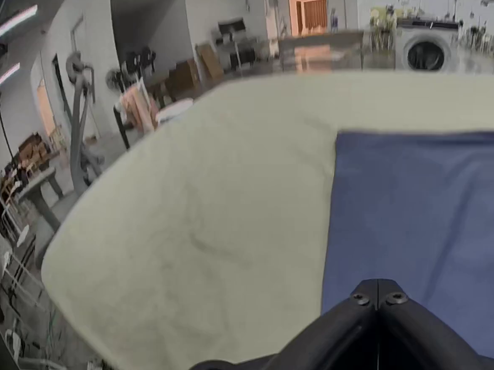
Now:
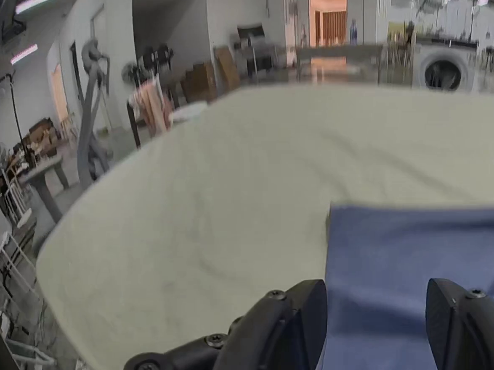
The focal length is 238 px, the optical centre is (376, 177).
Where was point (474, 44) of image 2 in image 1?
[456, 24]
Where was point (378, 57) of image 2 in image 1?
[360, 43]
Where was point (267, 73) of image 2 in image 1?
[251, 65]
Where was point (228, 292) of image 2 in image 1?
[222, 267]
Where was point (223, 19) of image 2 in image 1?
[203, 17]
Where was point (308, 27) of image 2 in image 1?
[289, 18]
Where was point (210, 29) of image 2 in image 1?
[191, 28]
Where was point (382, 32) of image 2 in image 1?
[364, 18]
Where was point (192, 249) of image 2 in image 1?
[187, 233]
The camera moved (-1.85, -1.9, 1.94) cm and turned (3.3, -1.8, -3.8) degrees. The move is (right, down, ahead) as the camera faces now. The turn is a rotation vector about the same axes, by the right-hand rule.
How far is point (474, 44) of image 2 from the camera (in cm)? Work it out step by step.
Match in image 1: (456, 24)
Lens distortion: too large to triangulate
Depth by eye ~ 185.1 cm
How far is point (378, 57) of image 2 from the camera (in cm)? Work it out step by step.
Match in image 1: (360, 43)
Lens distortion: too large to triangulate
Depth by eye ~ 195.4 cm
